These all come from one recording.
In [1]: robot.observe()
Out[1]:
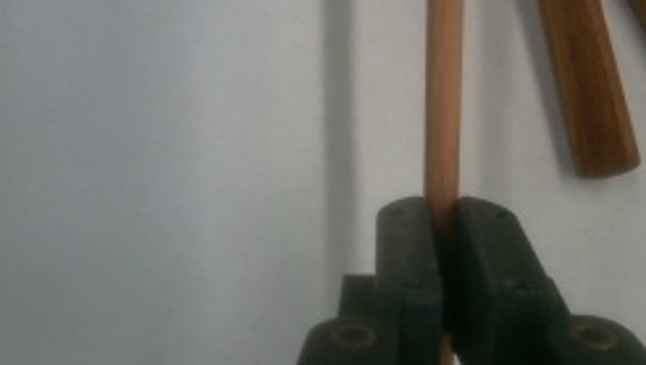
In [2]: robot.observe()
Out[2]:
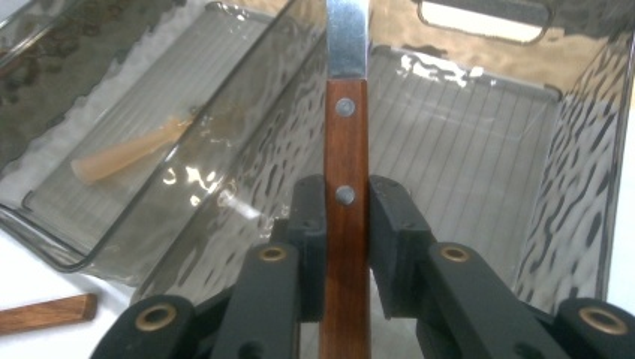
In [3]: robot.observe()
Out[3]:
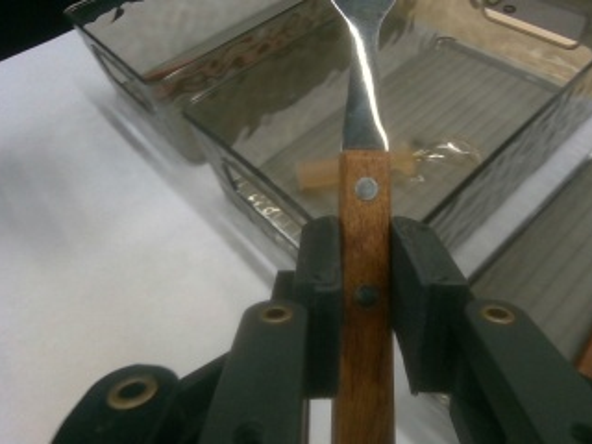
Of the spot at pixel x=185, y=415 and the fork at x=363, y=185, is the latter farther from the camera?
Yes.
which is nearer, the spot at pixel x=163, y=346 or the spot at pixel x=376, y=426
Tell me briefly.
It's the spot at pixel x=376, y=426.
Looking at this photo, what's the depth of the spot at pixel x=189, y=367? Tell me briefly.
Roughly 22.7 cm from the viewpoint.
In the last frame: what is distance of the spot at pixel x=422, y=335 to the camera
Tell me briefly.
About 7.3 cm from the camera.
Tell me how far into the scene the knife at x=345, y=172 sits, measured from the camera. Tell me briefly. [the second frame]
That's 8.8 cm.
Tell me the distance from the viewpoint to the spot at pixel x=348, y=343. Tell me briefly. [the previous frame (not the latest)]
It's 8.5 cm away.
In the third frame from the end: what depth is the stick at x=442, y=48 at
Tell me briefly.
The camera is 8.8 cm from the stick at x=442, y=48.
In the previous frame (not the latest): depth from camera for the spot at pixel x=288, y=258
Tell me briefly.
Around 6.7 cm.
